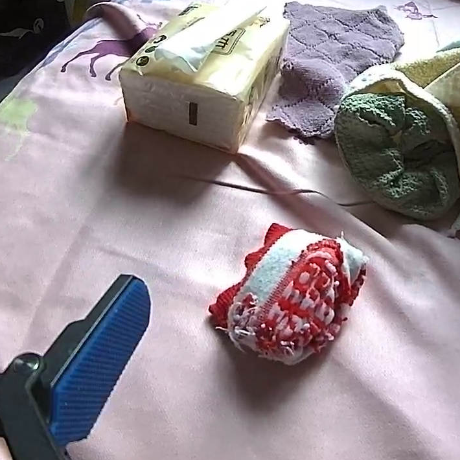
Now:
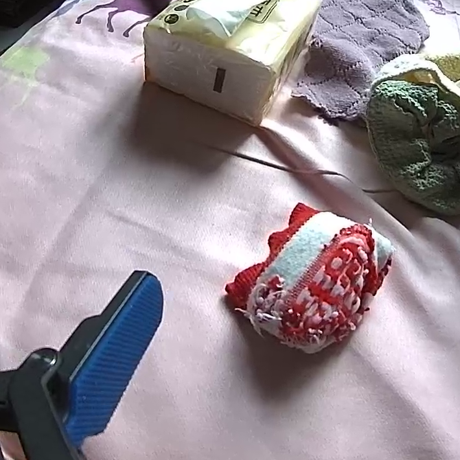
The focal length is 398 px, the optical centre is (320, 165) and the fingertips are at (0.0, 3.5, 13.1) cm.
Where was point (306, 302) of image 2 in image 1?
[277, 317]
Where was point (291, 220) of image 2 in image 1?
[266, 240]
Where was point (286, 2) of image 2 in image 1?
[252, 30]
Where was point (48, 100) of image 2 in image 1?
[39, 148]
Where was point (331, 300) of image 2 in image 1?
[301, 313]
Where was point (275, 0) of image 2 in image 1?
[241, 30]
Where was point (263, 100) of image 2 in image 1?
[236, 128]
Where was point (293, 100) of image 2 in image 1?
[268, 124]
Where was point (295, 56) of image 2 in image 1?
[266, 81]
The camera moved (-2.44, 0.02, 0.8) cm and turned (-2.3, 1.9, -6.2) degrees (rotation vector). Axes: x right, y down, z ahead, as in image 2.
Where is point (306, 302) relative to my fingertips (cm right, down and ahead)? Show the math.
In image 1: (277, 317)
Lens distortion: small
With the camera's turn undone = (277, 317) rotated by (2.3, -1.9, 6.2) degrees = (249, 294)
Parallax in x = 249 - 306 = -57 px
Pixels from centre = 249 - 320 = -71 px
Depth = (focal length × move right - pixels from centre × move ahead) / parallax = (398 × (-2.44) - (-71) × 0.8) / (-57) = (-971.12 - (-56.8)) / (-57) = -914.32 / (-57) = 16.0 cm
Right of the camera ≈ -0.6 cm
Down from the camera ≈ 5.8 cm
From the fingertips = (right, down, depth) - fingertips = (-0.6, 5.8, 16.0) - (0.0, 3.5, 13.1) = (-0.6, 2.3, 2.9) cm
Is that point where the fingertips would close? no
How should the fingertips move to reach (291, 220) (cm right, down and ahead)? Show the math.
In image 1: (266, 240)
Lens distortion: small
With the camera's turn undone = (266, 240) rotated by (2.3, -1.9, 6.2) degrees = (246, 217)
Parallax in x = 246 - 291 = -45 px
Pixels from centre = 246 - 320 = -74 px
Depth = (focal length × move right - pixels from centre × move ahead) / parallax = (398 × (-2.44) - (-74) × 0.8) / (-45) = (-971.12 - (-59.2)) / (-45) = -911.92 / (-45) = 20.3 cm
Right of the camera = (x - centre x) × depth / focal length = (291 - 320) × 20.3 / 398 = -1.5 cm
Down from the camera = (y - centre y) × depth / focal length = (220 - 165) × 20.3 / 398 = 2.8 cm
From the fingertips = (right, down, depth) - fingertips = (-1.5, 2.8, 20.3) - (0.0, 3.5, 13.1) = (-1.5, -0.7, 7.2) cm
Is that point where the fingertips would close? no
